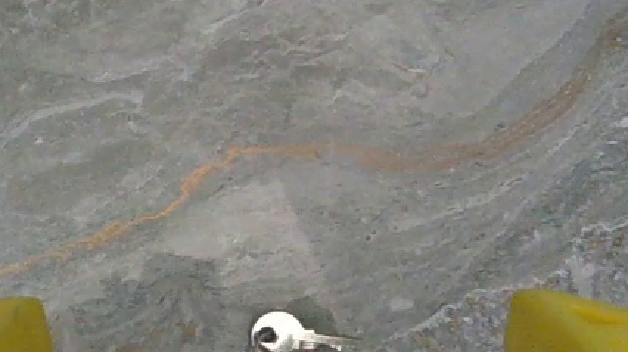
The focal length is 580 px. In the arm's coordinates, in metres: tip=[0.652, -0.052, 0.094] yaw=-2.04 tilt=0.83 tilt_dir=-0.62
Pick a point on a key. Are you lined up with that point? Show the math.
Key: pixel (277, 332)
Spot straight below the gripper: (238, 325)
Gap right in the image ≈ 0.011 m
Gap up in the image ≈ -0.002 m
Image right, in the arm's axes = (cos(yaw), sin(yaw)) = (cos(-2.04), sin(-2.04)) = (-0.452, -0.892)
Image up, in the arm's axes = (-sin(yaw), cos(yaw)) = (0.892, -0.452)
Move = gap right × image right + gap up × image up = 0.011 × (-0.452, -0.892) + (-0.002) × (0.892, -0.452) = (-0.007, -0.009) m
Goal = tip + move = (0.652, -0.052) + (-0.007, -0.009) = (0.645, -0.061) m
Distance to move = √((-0.007)² + (-0.009)²) = 0.011 m
Lined up (within 0.02 m)? 0.011 < 0.02, so yes
